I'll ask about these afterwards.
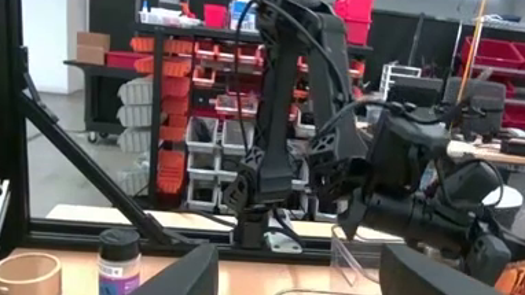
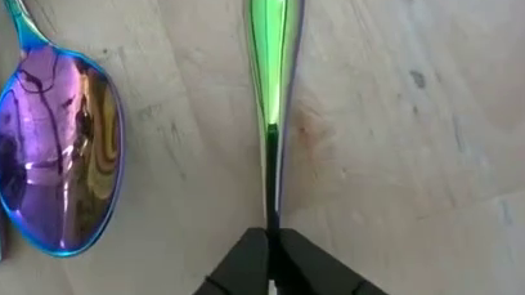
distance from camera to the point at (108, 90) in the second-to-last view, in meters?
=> 3.81
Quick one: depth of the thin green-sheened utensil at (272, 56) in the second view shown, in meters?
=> 0.11
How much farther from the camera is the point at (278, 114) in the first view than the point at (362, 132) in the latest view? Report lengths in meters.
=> 0.52
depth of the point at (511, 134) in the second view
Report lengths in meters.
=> 0.11
